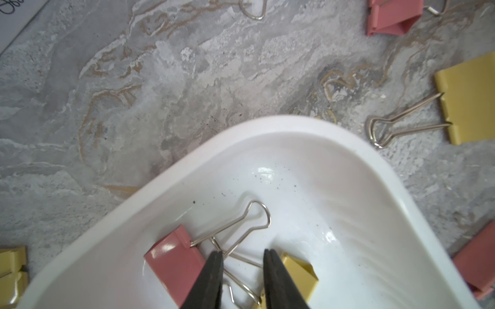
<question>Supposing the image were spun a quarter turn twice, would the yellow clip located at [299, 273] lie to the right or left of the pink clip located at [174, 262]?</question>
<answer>left</answer>
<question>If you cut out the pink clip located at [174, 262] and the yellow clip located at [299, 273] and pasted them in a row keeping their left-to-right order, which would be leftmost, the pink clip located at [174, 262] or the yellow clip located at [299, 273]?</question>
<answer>the pink clip</answer>
